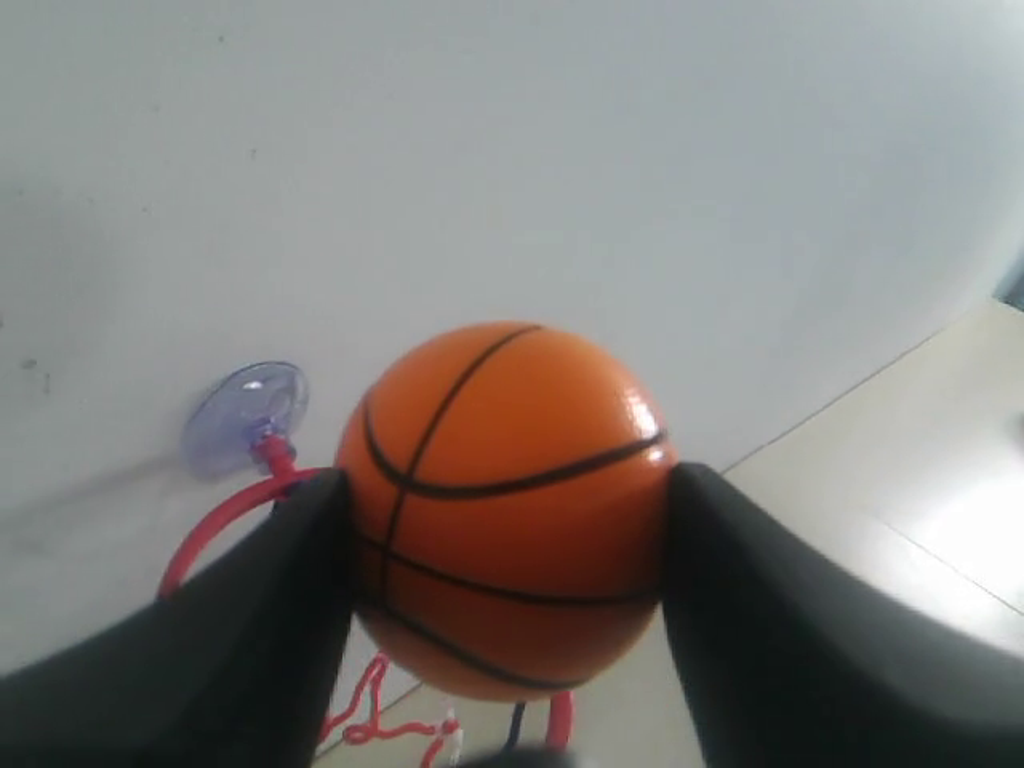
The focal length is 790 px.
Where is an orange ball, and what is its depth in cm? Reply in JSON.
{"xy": [506, 456], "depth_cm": 10.8}
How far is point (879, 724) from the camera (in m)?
0.06
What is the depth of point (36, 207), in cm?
15.2
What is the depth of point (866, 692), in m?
0.06
